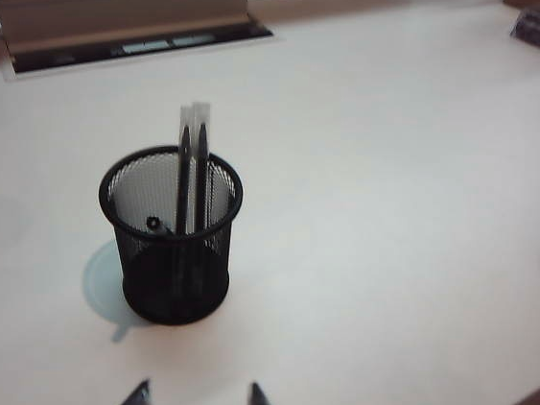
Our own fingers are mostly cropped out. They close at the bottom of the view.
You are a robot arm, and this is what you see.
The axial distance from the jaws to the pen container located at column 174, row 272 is 16.6 cm.
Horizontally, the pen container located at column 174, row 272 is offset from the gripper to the left.
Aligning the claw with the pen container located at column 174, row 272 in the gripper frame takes 3.6 cm left and 8.3 cm down.
